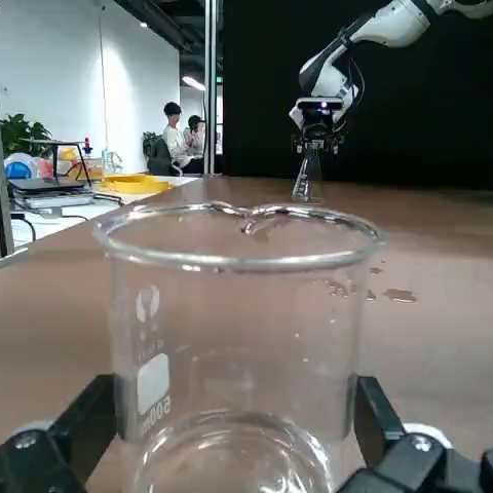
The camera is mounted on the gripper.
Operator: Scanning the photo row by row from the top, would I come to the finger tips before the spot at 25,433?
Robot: yes
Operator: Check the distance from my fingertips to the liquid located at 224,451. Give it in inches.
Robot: 1.2
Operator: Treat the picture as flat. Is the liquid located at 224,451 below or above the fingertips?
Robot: below
